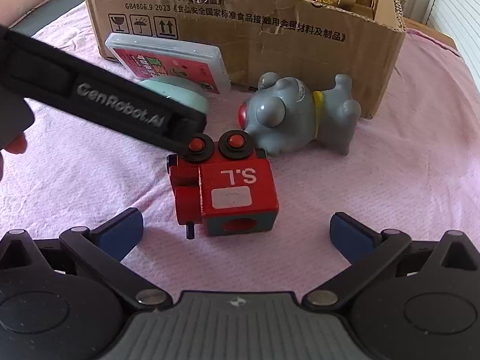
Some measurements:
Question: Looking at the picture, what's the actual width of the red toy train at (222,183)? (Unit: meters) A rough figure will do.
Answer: 0.05

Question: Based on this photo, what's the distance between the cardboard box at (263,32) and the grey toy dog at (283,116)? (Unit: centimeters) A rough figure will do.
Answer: 6

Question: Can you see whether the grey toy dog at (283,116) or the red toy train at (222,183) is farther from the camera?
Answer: grey toy dog

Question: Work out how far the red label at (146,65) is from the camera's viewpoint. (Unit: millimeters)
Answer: 203

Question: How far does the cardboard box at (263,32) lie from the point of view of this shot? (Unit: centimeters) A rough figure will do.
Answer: 18

